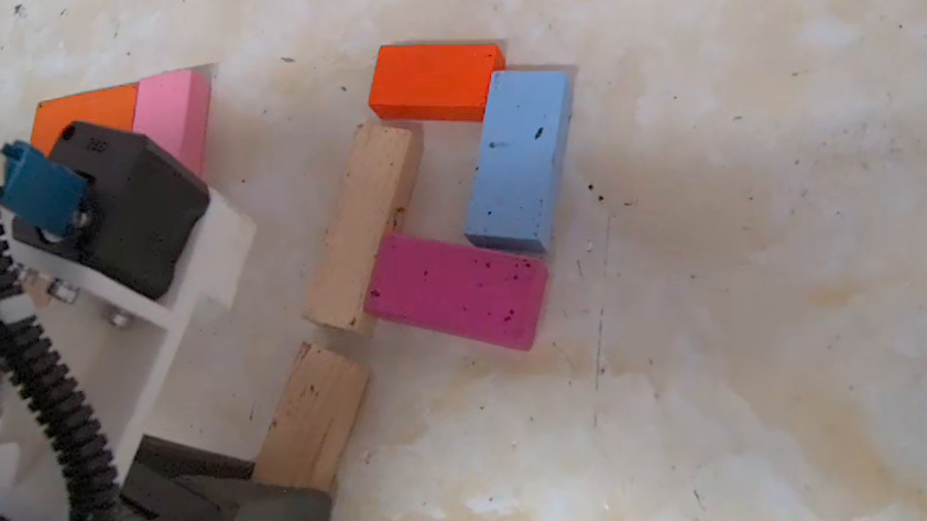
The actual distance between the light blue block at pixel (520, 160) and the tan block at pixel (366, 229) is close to six centimetres.
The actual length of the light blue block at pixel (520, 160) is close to seven centimetres.
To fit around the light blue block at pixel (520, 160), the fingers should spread three centimetres.
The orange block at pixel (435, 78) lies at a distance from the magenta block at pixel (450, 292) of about eight centimetres.
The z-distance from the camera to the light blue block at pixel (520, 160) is twenty-six centimetres.
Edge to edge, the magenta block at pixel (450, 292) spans three centimetres.
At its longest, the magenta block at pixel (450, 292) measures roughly six centimetres.
